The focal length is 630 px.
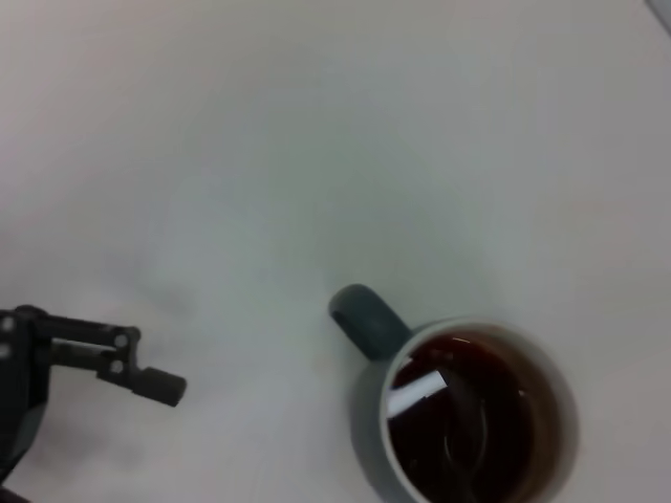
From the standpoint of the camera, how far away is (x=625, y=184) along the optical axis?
37.1 cm

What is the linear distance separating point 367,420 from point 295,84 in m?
0.197

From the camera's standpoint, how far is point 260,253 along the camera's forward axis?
1.136 feet

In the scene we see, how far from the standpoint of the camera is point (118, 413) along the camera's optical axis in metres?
0.319

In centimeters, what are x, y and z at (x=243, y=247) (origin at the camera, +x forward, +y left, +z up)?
(34.7, 5.4, 0.3)

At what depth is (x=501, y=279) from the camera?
350 millimetres

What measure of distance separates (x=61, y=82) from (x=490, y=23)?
0.258 m

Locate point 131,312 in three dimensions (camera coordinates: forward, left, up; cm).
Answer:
(33.3, 11.0, -3.1)

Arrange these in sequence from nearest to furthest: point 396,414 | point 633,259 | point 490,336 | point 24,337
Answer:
1. point 24,337
2. point 490,336
3. point 396,414
4. point 633,259

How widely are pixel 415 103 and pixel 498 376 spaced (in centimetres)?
16.8

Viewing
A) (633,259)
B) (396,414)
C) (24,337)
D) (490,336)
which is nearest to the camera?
(24,337)

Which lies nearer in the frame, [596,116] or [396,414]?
[396,414]

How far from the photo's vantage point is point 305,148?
0.365m

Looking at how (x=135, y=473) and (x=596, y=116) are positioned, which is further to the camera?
(x=596, y=116)

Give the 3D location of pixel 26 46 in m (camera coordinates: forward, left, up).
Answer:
(0.373, 0.184, 0.120)

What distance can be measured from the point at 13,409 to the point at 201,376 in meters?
0.108

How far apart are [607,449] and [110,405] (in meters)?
0.253

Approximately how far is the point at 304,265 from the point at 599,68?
219 mm

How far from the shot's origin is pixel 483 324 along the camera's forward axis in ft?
0.896

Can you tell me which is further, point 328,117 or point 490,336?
point 328,117

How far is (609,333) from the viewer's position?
34.5 cm

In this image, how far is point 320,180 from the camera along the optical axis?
360 millimetres

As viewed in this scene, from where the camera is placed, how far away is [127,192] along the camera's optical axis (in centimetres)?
35.1
